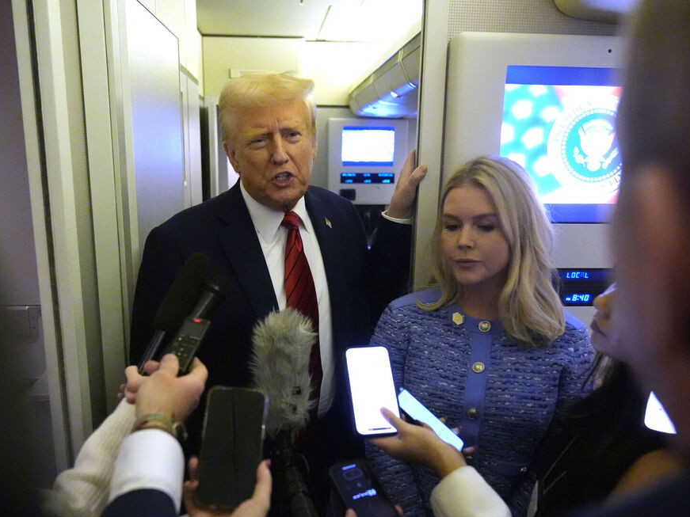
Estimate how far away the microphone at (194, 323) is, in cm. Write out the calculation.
Edge pixels: (217, 284), (178, 375)
Physical size parallel to the image plane ≈ 15.3 cm
Size in pixels = √((217 − 178)² + (375 − 284)²) = 99 px
Focal length ≈ 630 px
Depth = focal length × physical size / size in pixels = 630 × 15.3 / 99 = 97.4 cm
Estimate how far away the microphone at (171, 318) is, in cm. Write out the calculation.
Edge pixels: (193, 254), (141, 371)
Physical size parallel to the image plane ≈ 20.8 cm
Size in pixels = √((193 − 141)² + (371 − 254)²) = 128 px
Depth = focal length × physical size / size in pixels = 630 × 20.8 / 128 = 102.4 cm
